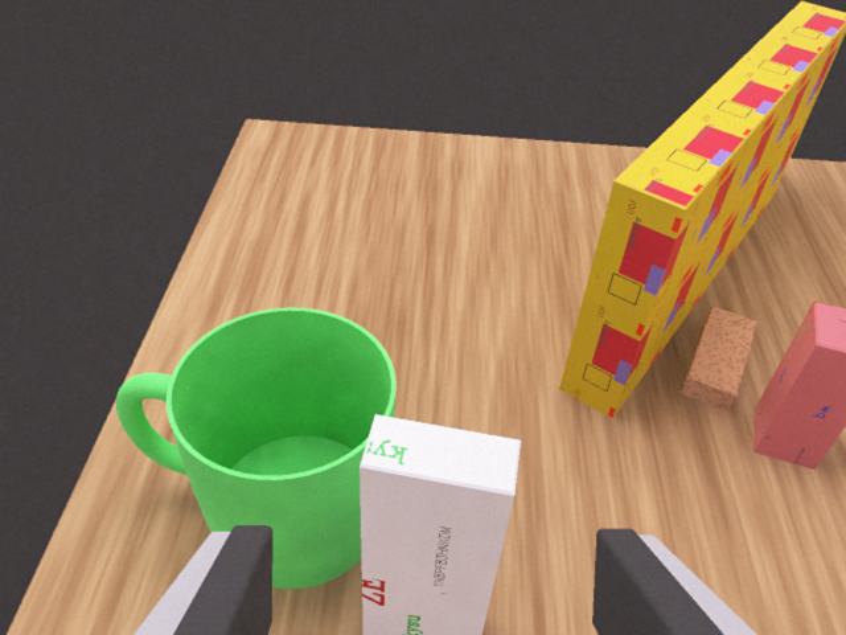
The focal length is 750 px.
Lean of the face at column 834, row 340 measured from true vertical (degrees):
89
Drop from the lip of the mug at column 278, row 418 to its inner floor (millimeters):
78
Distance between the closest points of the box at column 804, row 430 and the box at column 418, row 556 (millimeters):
161
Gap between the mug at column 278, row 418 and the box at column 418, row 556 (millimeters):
10
